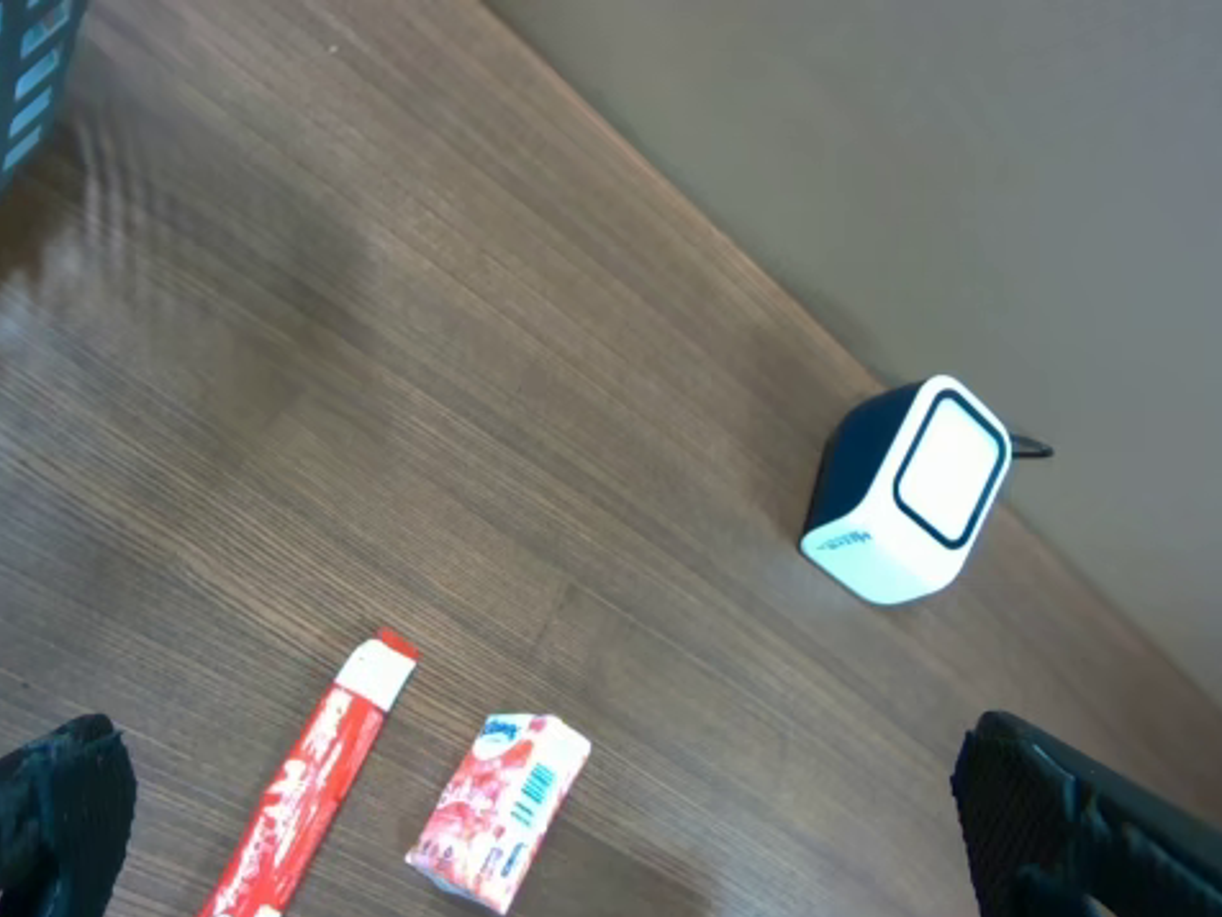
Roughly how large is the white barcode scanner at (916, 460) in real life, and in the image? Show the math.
Real span: about 14.3 cm
Edge pixels: (852, 590), (957, 380)
Span in the image = sqrt((957 - 852)^2 + (590 - 380)^2) = 235 px
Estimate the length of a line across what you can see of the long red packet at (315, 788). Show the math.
Real span: about 2.8 cm
Edge pixels: (279, 769), (340, 802)
Span in the image = sqrt((340 - 279)^2 + (802 - 769)^2) = 69 px
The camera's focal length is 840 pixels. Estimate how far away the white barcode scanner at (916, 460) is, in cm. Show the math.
Distance = focal length * real span / span in the image = 840 * 14.3 / 235 = 51.1 cm
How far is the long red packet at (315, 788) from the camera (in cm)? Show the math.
Distance = focal length * real span / span in the image = 840 * 2.8 / 69 = 34.1 cm
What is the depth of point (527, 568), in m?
0.417
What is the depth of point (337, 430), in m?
0.384
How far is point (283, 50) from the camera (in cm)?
42.2
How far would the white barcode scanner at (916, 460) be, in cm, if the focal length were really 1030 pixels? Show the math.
Distance = focal length * real span / span in the image = 1030 * 14.3 / 235 = 62.7 cm
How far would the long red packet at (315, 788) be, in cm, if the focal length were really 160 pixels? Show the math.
Distance = focal length * real span / span in the image = 160 * 2.8 / 69 = 6.5 cm
